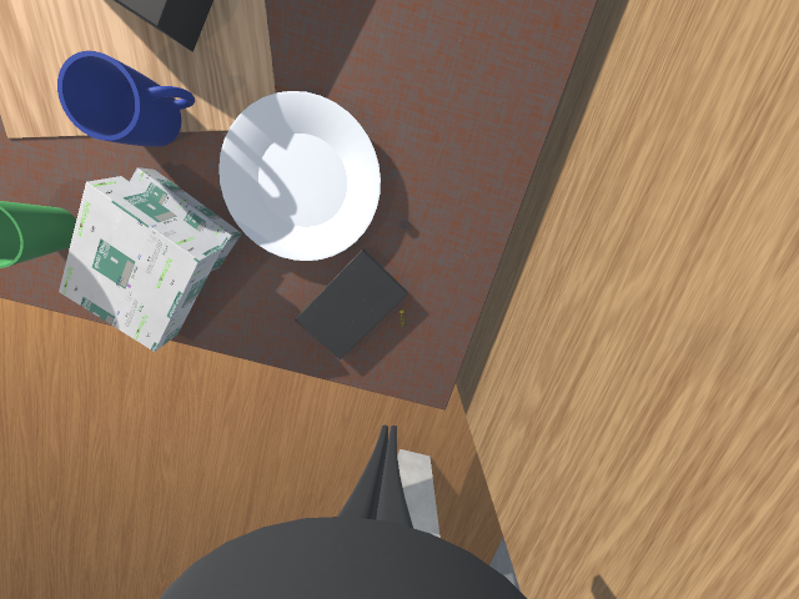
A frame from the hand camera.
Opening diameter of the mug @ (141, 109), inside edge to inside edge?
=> 72 mm
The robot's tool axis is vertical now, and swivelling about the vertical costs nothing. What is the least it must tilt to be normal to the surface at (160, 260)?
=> 14 deg
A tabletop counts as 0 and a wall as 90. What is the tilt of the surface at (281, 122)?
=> 20 deg
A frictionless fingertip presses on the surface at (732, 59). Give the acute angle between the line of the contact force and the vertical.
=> 90 deg
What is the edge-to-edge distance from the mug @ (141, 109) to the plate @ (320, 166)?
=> 41 mm
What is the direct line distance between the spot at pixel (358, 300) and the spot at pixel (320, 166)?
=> 179 mm
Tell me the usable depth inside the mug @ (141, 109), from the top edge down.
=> 73 mm
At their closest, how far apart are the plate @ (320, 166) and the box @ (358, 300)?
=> 13 mm
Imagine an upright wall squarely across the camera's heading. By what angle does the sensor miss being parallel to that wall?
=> 74 deg
